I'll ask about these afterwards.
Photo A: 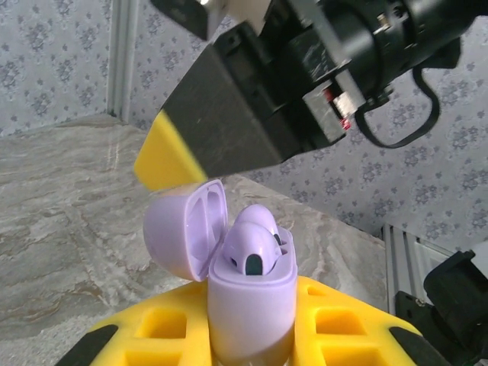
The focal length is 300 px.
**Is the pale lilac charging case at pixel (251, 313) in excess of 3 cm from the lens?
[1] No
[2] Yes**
2

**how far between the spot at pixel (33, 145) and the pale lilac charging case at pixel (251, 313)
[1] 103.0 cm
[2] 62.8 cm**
2

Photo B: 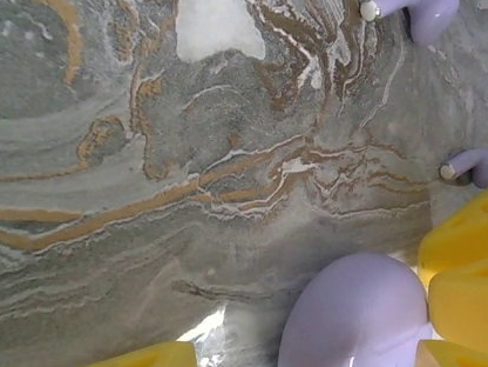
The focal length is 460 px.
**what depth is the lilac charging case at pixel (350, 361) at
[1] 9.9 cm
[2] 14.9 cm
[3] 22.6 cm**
1

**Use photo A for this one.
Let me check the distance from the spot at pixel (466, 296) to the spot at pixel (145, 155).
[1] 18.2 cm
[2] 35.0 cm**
2

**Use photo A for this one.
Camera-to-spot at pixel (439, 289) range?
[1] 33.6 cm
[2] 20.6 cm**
1

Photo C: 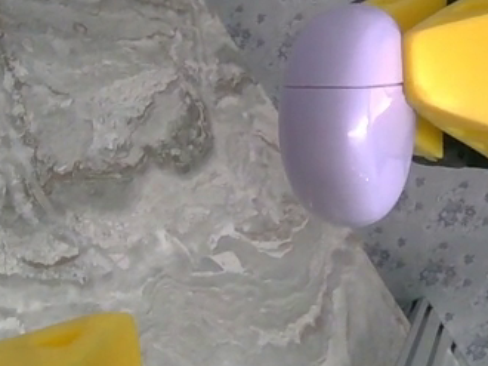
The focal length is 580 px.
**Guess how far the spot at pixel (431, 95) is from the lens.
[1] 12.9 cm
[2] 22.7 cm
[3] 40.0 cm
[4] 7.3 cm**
1

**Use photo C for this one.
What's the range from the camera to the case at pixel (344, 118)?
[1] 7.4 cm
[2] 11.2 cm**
2

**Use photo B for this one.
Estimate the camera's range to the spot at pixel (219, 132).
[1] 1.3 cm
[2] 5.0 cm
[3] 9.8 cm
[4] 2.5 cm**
3

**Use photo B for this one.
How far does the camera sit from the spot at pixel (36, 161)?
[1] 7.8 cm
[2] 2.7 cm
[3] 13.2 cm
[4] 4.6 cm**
1

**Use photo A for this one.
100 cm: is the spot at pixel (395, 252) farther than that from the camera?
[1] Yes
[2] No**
2

